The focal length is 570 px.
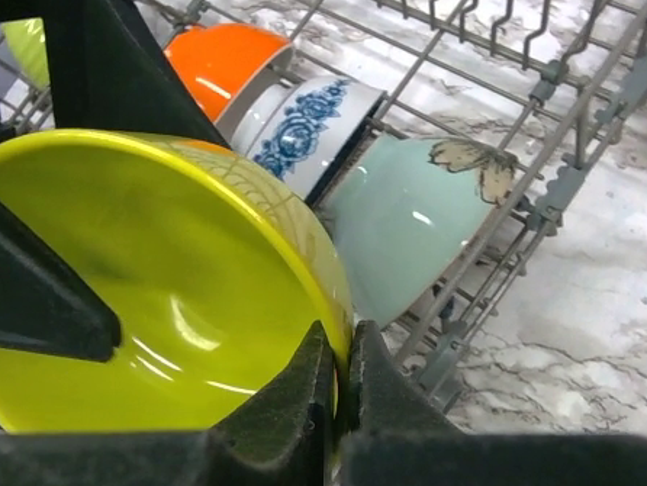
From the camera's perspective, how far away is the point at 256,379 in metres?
0.182

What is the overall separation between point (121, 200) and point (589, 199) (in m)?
0.306

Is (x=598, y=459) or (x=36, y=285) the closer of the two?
(x=598, y=459)

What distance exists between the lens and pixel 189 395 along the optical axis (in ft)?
0.610

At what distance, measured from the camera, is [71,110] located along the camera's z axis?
0.207 meters

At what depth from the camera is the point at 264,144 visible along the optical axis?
309 millimetres

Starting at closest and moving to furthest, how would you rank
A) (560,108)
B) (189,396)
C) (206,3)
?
(189,396), (560,108), (206,3)

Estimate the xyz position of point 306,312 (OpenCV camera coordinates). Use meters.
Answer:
(-0.005, 0.020, 0.166)

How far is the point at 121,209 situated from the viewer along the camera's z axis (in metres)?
0.164

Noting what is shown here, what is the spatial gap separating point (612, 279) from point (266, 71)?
248 millimetres

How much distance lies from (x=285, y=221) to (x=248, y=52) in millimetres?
246

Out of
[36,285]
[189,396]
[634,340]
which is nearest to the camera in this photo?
[36,285]

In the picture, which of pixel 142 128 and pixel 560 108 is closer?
pixel 142 128

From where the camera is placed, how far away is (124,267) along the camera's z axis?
0.178 meters

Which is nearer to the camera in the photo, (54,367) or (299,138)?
(54,367)

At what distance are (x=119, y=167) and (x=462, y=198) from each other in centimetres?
15.4

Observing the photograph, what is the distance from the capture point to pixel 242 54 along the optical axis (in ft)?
1.129

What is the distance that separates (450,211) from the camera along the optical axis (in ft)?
0.829

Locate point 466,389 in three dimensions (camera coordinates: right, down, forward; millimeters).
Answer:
(91, 94, 355)

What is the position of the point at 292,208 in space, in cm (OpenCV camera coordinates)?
(-0.7, -0.8, 13.6)

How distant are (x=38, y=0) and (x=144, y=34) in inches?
1.32

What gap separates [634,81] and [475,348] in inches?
7.20

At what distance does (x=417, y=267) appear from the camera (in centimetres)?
25.5
